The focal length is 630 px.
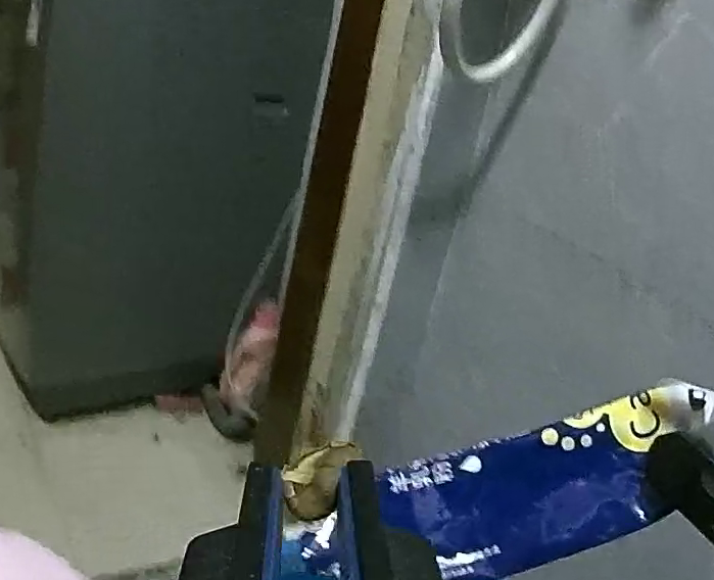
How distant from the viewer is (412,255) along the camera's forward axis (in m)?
0.816

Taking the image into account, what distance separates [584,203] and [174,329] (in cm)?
74.4

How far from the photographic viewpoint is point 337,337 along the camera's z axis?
2.754ft

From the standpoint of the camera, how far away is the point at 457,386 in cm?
84.6

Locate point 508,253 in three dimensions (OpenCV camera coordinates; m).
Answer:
(0.189, -0.046, 0.769)

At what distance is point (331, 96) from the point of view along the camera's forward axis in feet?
2.635

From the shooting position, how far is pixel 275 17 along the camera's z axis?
98.1 cm

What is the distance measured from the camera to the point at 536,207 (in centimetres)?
73.0

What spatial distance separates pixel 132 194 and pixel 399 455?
23.10 inches

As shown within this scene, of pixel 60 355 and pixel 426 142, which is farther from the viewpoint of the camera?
pixel 60 355

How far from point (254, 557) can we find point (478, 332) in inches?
29.55

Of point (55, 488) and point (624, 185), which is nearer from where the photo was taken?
point (624, 185)

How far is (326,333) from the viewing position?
33.45 inches

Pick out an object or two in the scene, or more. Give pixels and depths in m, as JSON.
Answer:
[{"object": "long blue printed snack wrapper", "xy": [514, 501], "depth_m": 0.183}, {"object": "small crumpled tan scrap", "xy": [320, 476], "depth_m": 0.125}]

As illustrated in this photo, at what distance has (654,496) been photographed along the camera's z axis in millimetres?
172

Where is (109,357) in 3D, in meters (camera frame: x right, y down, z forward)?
(-0.435, 0.118, 1.042)

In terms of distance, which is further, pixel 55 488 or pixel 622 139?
pixel 55 488

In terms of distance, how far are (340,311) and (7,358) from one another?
0.759 metres
